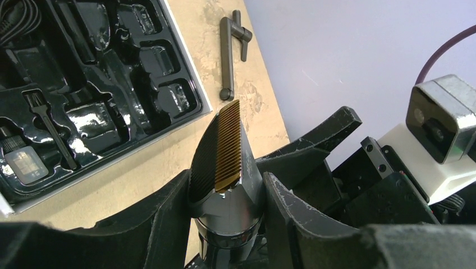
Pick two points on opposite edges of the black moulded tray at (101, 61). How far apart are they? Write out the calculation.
Actual size ~ 16.7 cm
Opposite edges: (42, 19), (116, 161)
Size in pixels = sqrt((116 - 42)**2 + (161 - 19)**2) = 160 px
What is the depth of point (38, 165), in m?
0.220
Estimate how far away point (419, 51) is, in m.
0.510
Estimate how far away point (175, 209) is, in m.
0.100
